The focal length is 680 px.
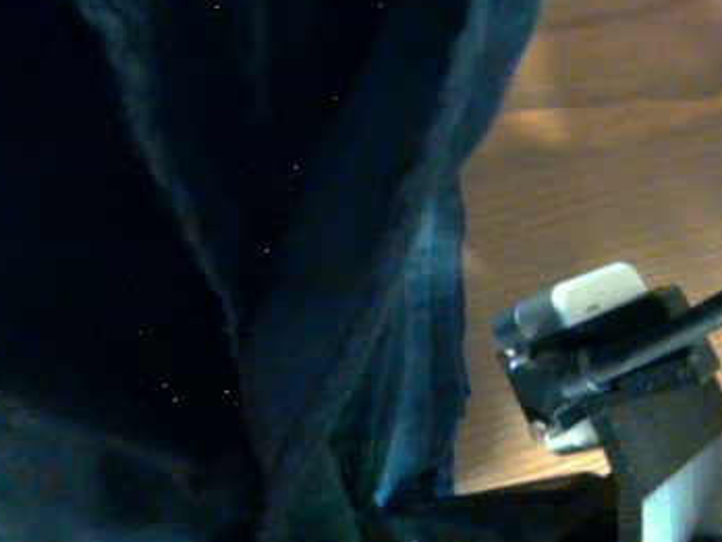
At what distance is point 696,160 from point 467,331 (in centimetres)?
12.2

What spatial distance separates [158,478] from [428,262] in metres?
0.119

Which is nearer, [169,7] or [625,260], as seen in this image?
[169,7]

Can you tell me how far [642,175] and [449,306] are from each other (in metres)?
0.100

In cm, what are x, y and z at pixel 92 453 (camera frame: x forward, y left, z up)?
(21.5, 8.9, -6.0)

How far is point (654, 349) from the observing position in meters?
0.145

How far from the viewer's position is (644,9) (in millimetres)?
269

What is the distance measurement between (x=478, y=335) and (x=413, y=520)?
0.074 metres

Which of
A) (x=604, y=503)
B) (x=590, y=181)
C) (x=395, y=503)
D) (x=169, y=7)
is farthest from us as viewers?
(x=590, y=181)

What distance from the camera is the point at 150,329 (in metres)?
0.217

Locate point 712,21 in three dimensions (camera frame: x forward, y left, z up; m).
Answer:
(0.281, -0.140, 0.100)

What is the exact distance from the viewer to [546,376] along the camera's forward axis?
0.154 meters

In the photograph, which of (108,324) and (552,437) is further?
(108,324)

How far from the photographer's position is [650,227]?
0.283m

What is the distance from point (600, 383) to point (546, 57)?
0.150 m

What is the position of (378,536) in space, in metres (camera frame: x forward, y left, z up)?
(0.077, -0.002, -0.031)

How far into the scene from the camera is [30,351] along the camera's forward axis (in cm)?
20.5

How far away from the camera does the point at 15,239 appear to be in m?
0.204

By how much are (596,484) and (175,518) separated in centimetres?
13.6

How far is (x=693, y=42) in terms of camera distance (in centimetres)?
27.9

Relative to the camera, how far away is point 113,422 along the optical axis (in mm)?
212

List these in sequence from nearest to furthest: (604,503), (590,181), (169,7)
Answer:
1. (604,503)
2. (169,7)
3. (590,181)

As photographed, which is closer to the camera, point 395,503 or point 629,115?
point 395,503
